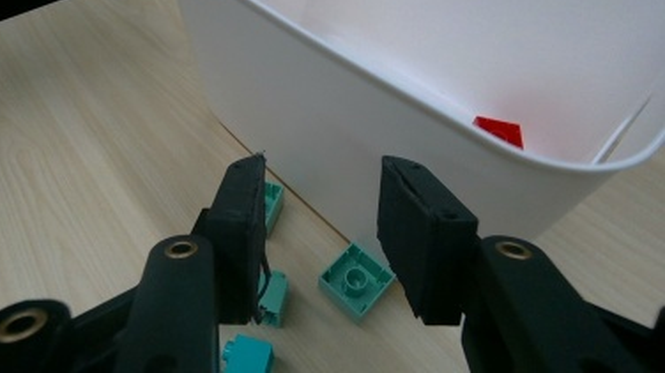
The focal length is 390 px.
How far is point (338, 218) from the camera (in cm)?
23.6
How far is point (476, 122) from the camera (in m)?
0.292
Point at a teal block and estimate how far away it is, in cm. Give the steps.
Location: (356, 280)
Endpoints: (336, 303), (374, 258)
Apparent size = √((374 − 336)² + (303 − 258)²) = 59 px
True size ≈ 3.4 cm
Depth = focal length × true size / apparent size = 390 × 3.4 / 59 = 22.5 cm
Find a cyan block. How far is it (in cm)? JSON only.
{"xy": [246, 350], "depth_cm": 18.8}
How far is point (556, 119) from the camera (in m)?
0.268
